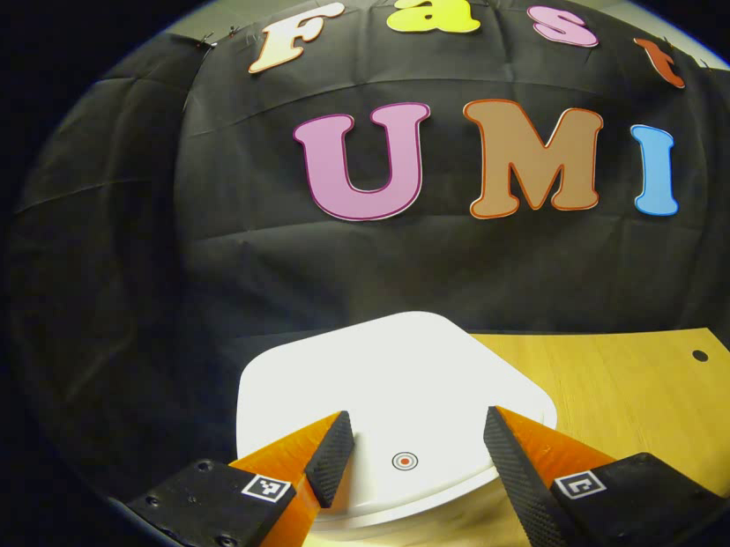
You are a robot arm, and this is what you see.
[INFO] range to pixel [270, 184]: 0.66 meters
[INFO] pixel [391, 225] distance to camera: 0.62 meters
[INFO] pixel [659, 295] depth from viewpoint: 0.45 meters
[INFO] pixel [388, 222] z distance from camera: 0.62 meters
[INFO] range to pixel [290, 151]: 0.61 meters
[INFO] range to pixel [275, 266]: 0.74 meters
